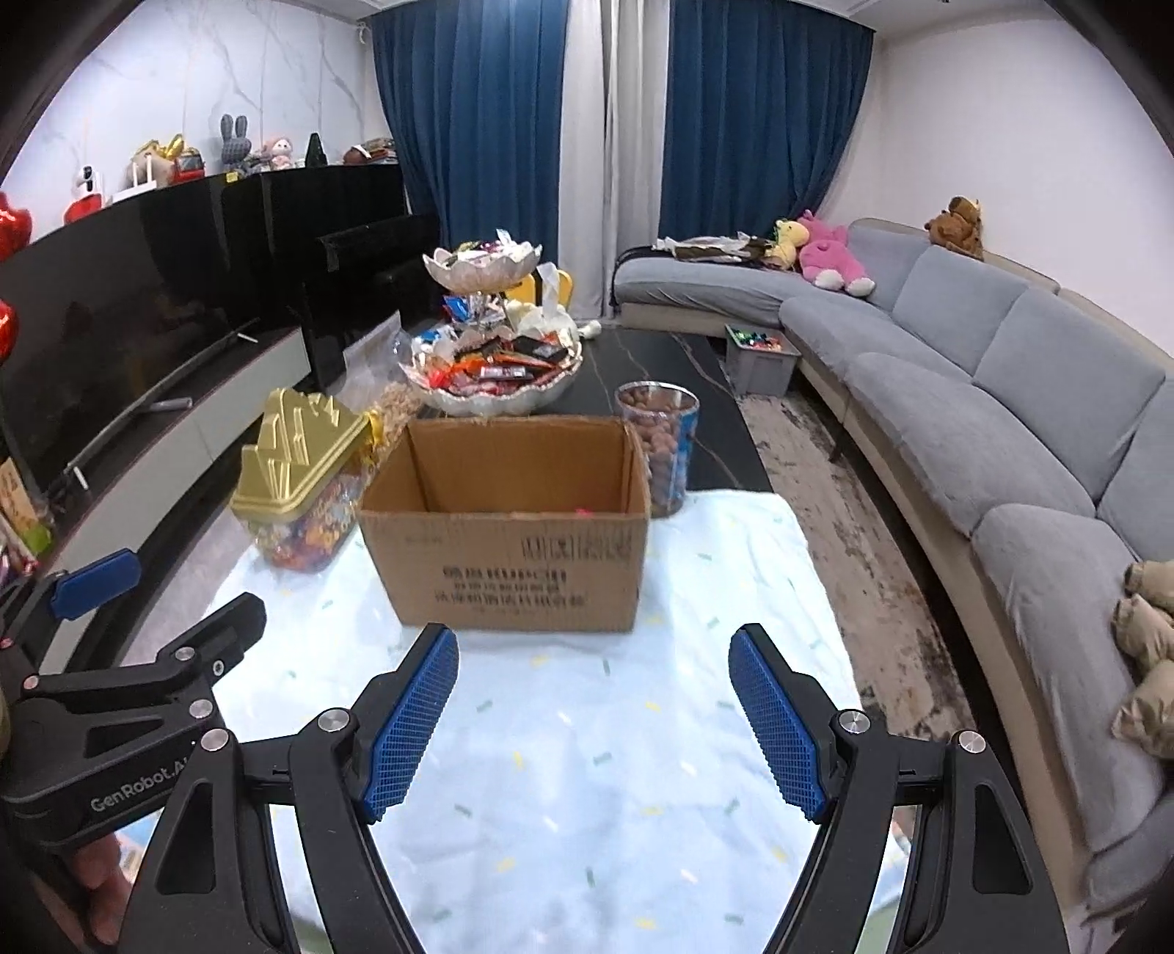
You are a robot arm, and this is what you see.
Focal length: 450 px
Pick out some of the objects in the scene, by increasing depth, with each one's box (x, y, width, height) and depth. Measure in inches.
- brown cardboard box: [359, 416, 291, 216]; 12.7 in
- gold lidded candy container: [230, 388, 144, 184]; 16.5 in
- clear plastic jar: [245, 448, 127, 124]; 17.6 in
- gold lidded candy container: [616, 382, 83, 135]; 18.4 in
- gray plastic storage bin: [726, 325, 74, 72]; 66.2 in
- pink plush toy: [799, 210, 76, 88]; 72.8 in
- yellow plush toy: [764, 219, 46, 50]; 80.2 in

